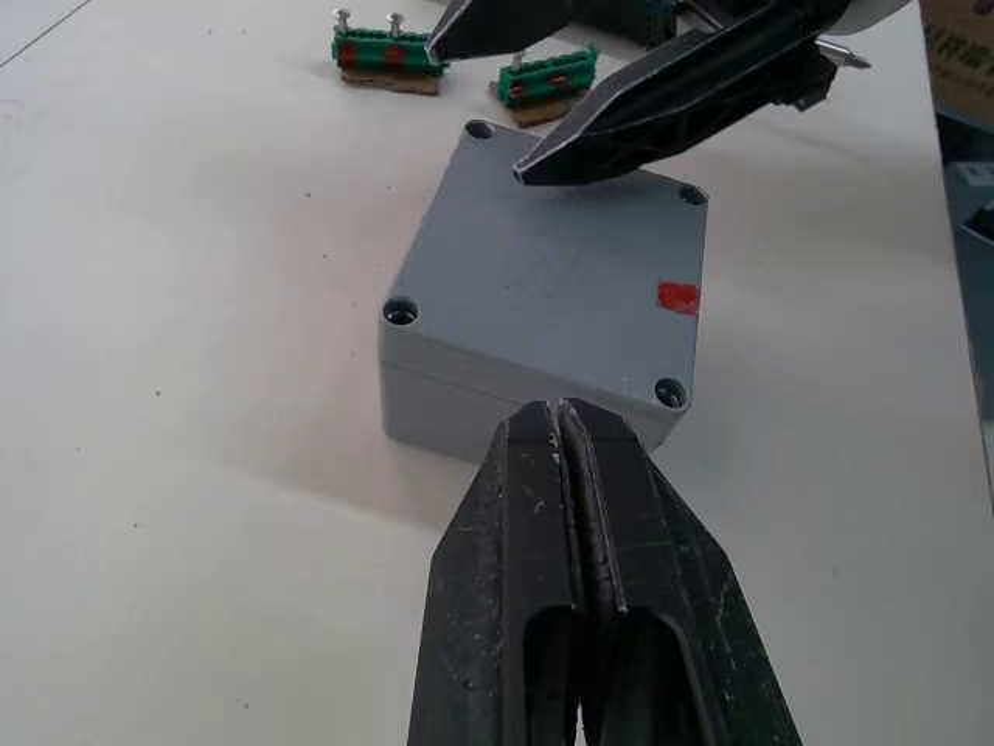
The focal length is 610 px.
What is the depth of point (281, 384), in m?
0.181
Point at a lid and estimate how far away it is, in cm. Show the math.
Location: (555, 282)
Endpoints: (417, 236), (696, 321)
Size in pixels = sqrt((696 - 417)^2 + (321 - 236)^2) = 292 px
True size ≈ 6.8 cm
Distance = focal length * true size / size in pixels = 610 * 6.8 / 292 = 14.2 cm
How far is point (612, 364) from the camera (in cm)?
13.2
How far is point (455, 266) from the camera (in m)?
0.139
